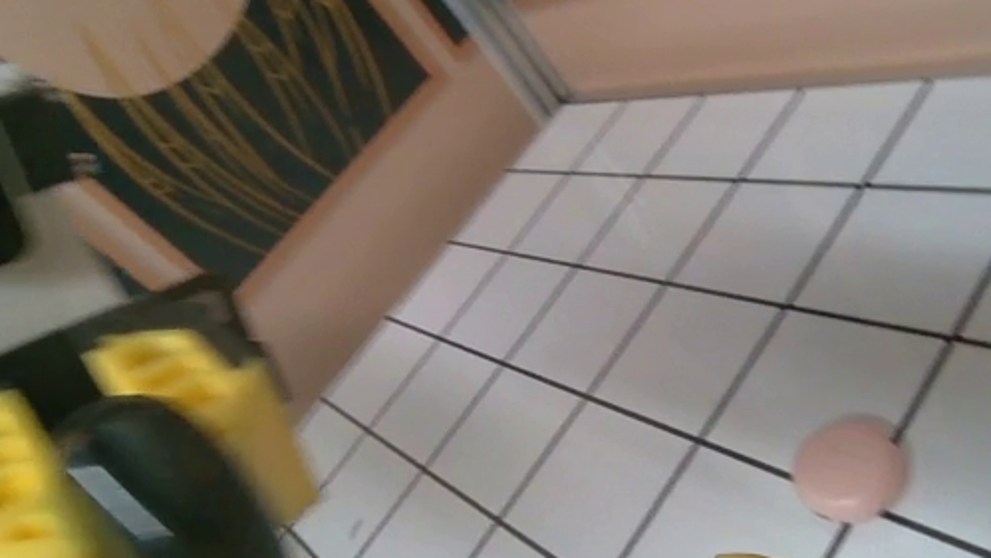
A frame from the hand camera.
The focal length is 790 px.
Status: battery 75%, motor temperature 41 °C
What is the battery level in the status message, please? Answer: 75%
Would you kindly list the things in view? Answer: Yellow-padded gripper, rounded pink object, white gridded surface, dark patterned picture
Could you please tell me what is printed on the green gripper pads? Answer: The gripper pads are actually yellow, and no printing is visible on them.
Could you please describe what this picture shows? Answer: A gripper with yellow pads is seen beside a white surface with a dark grid, on which a rounded pink object rests, with a dark picture with golden lines in the background.
The pink case @ x=849, y=467 width? Answer: 5.1 cm
